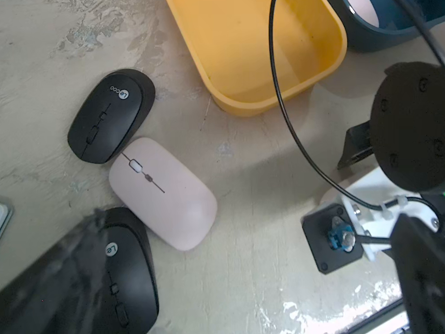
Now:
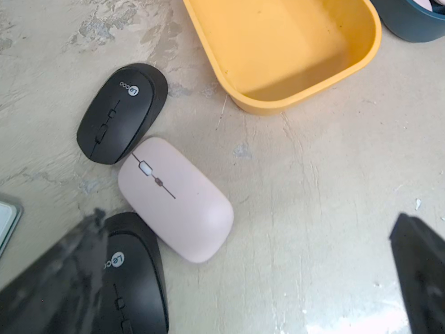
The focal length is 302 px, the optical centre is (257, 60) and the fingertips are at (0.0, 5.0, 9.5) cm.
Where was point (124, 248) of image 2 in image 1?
[116, 239]
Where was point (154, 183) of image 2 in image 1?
[144, 179]
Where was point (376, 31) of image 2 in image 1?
[342, 41]
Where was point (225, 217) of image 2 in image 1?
[210, 209]
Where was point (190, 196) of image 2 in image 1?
[178, 190]
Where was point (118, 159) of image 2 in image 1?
[108, 158]
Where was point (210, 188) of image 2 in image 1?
[196, 182]
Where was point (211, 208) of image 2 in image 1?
[197, 200]
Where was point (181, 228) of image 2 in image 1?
[169, 219]
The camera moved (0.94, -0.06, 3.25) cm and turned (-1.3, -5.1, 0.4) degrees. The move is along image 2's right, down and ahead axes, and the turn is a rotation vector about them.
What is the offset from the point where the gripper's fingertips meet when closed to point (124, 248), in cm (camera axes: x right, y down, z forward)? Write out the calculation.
In image 1: (116, 239)
Lens distortion: small
Corrected for the turn = (116, 239) rotated by (1.3, 5.1, -0.4) degrees = (150, 225)
Parallax in x = 150 - 124 = 26 px
Pixels from centre = 150 - 257 = -107 px
Depth = (focal length * move right - pixels from centre * move ahead) / parallax = (302 * 0.94 - (-107) * 3.25) / 26 = (283.88 - (-347.75)) / 26 = 631.63 / 26 = 24.3 cm
Right of the camera ~ -10.7 cm
Down from the camera ~ 14.2 cm
Offset = (right, down, depth) - fingertips = (-10.7, 14.2, 24.3) - (0.0, 5.0, 9.5) = (-10.7, 9.2, 14.8) cm
Between the fingers? no
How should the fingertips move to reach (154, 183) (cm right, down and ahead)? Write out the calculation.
In image 1: (144, 179)
Lens distortion: small
Corrected for the turn = (144, 179) rotated by (1.3, 5.1, -0.4) degrees = (175, 169)
Parallax in x = 175 - 154 = 21 px
Pixels from centre = 175 - 257 = -82 px
Depth = (focal length * move right - pixels from centre * move ahead) / parallax = (302 * 0.94 - (-82) * 3.25) / 21 = (283.88 - (-266.5)) / 21 = 550.38 / 21 = 26.2 cm
Right of the camera ~ -8.9 cm
Down from the camera ~ 10.0 cm
Offset = (right, down, depth) - fingertips = (-8.9, 10.0, 26.2) - (0.0, 5.0, 9.5) = (-8.9, 5.0, 16.7) cm
Between the fingers? no
